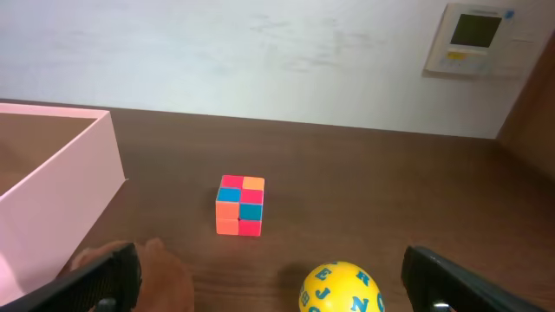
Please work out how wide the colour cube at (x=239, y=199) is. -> About 0.050 m
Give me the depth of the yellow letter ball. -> About 0.206 m
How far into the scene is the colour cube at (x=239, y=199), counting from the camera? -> About 0.307 m
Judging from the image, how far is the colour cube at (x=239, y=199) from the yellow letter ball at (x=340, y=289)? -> About 0.142 m
